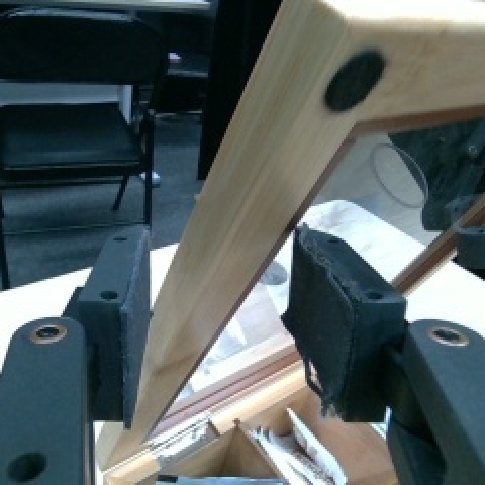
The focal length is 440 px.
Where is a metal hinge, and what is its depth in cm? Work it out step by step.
Position in the image: (172, 447)
Edges: (153, 456), (211, 427)
Size in the image = √((211 − 153)² + (456 − 427)²) = 65 px
True size ≈ 3.6 cm
Distance = focal length × true size ÷ size in the image = 440 × 3.6 ÷ 65 = 24.4 cm
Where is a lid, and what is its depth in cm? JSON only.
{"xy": [374, 47], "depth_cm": 6.1}
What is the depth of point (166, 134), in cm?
241.4
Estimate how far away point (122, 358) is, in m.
0.076
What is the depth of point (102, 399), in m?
0.078
